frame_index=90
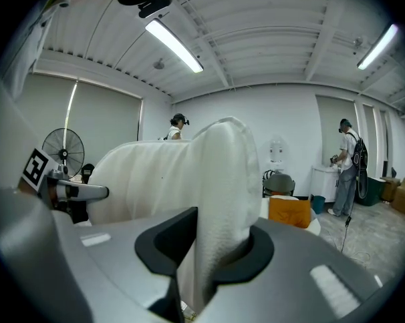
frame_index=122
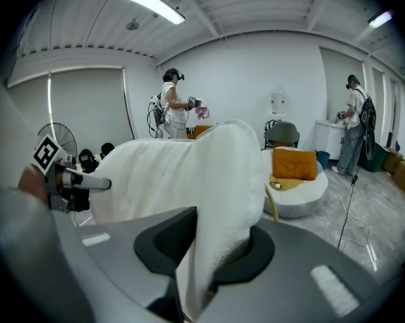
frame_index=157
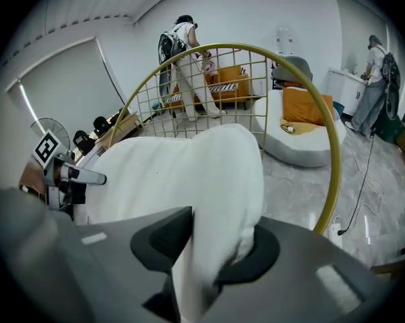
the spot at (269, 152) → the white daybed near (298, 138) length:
0.26 metres
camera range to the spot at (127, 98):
1.75 metres
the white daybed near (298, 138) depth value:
0.59 metres
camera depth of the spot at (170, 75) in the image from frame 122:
1.08 metres
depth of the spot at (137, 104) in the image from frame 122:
2.07 metres
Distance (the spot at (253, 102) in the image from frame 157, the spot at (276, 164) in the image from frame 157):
1.48 metres
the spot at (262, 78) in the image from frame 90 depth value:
1.69 metres
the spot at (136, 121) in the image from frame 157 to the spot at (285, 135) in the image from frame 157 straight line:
2.73 metres
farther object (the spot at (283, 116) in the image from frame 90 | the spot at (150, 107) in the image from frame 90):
the spot at (150, 107) in the image from frame 90
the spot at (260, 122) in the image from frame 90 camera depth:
1.98 metres
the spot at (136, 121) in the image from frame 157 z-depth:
2.06 metres
